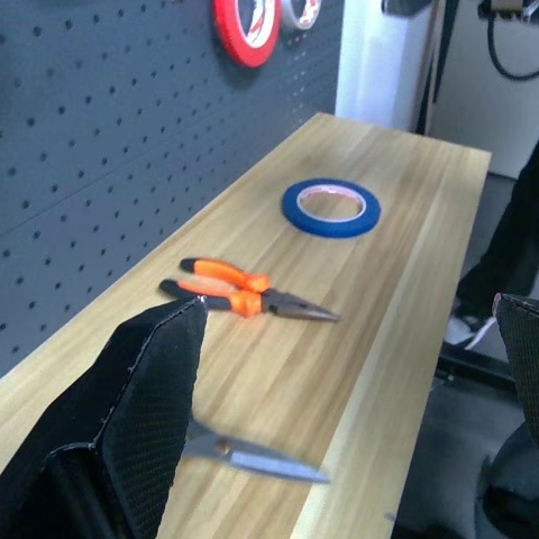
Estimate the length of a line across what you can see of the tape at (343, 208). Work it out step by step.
Actual size ≈ 11.2 cm
Endpoints: (282, 208), (380, 208)
Size in pixels = 380 - 282 = 98 px
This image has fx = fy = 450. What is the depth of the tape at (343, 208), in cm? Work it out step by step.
Depth = focal length · actual size / size in pixels = 450 · 11.2 / 98 = 51.4 cm
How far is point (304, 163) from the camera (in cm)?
59.6
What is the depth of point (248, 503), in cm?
26.8
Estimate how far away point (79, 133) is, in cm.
32.2
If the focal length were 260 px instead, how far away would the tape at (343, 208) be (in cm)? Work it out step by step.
Depth = focal length · actual size / size in pixels = 260 · 11.2 / 98 = 29.7 cm
